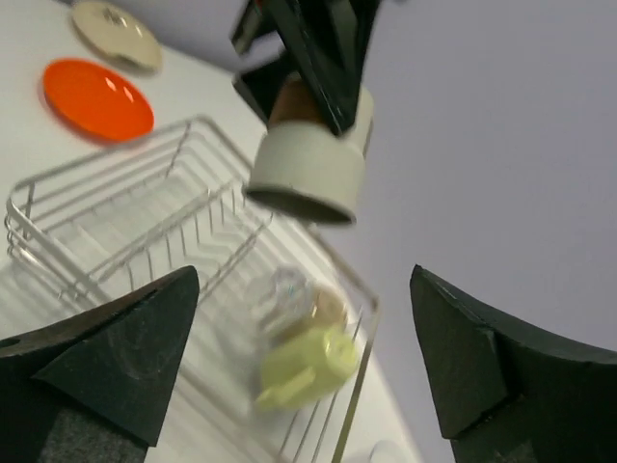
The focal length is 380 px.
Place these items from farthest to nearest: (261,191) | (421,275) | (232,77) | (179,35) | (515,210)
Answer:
(232,77) > (179,35) > (515,210) > (261,191) > (421,275)

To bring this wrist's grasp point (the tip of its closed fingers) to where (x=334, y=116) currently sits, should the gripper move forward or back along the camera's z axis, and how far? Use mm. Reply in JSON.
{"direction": "forward", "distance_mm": 61}

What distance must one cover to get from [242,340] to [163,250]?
0.162 metres

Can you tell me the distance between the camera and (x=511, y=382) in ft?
0.237

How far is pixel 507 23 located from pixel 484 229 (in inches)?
12.40

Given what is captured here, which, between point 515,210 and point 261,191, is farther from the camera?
point 515,210

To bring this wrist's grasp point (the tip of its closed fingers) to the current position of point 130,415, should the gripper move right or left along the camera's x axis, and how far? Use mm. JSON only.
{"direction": "left", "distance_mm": 43}

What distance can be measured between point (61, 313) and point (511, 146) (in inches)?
24.48

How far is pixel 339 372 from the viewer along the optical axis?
42.6cm

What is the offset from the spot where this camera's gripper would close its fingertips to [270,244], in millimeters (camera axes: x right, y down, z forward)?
(-75, 8, 519)

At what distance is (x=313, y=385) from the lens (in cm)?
43.1

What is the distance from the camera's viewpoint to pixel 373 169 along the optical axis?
2.353ft

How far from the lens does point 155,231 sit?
0.513m

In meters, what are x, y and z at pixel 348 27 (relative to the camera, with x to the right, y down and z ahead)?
(0.018, -0.114, 0.214)

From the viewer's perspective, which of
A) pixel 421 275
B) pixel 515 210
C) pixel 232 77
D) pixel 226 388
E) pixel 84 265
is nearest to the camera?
pixel 421 275

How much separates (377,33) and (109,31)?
0.484 meters

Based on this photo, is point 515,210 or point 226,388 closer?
point 226,388

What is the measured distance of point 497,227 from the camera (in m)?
0.580

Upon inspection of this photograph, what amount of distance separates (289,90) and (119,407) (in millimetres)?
195

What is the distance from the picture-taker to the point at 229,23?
2.739 feet

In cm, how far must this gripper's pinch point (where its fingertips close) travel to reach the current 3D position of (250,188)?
9.3

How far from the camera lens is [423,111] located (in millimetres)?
656

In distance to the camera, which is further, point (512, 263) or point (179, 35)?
point (179, 35)

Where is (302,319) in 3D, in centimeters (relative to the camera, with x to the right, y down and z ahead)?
(-1.9, 12.2, 51.6)

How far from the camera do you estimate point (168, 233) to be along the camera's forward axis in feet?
1.731

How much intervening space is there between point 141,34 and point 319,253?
1.760 feet

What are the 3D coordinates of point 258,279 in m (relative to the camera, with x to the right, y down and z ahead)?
(-0.091, 0.079, 0.602)
